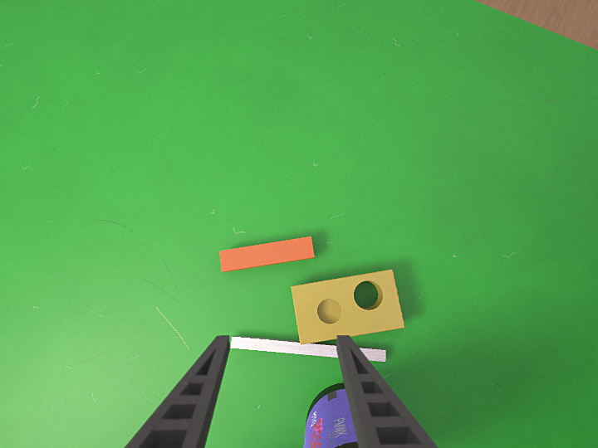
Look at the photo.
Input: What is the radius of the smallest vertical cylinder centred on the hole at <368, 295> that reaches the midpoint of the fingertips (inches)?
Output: about 2.0in
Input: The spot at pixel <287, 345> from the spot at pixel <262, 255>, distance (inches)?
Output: about 2.8in
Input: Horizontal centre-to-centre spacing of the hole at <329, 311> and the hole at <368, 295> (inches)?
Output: about 1.2in
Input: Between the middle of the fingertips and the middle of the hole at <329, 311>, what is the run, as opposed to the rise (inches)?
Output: about 0.8in
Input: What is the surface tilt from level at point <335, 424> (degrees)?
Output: about 90°
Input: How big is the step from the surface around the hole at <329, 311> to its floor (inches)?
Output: about 0.2in
